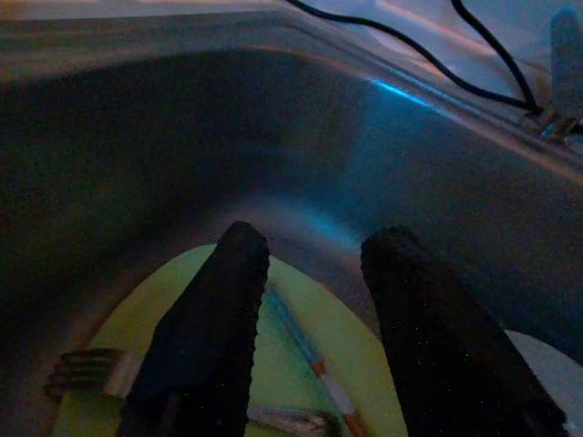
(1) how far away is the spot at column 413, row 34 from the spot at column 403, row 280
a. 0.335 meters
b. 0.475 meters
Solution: a
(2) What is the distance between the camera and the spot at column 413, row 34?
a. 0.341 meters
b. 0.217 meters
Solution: a
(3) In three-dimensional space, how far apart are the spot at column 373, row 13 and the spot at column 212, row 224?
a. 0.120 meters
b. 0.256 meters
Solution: b
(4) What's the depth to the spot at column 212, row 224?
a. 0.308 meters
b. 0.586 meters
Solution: a
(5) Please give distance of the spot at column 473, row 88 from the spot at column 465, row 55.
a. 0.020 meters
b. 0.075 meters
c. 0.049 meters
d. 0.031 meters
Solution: d
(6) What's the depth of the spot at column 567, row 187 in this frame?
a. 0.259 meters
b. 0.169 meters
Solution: a
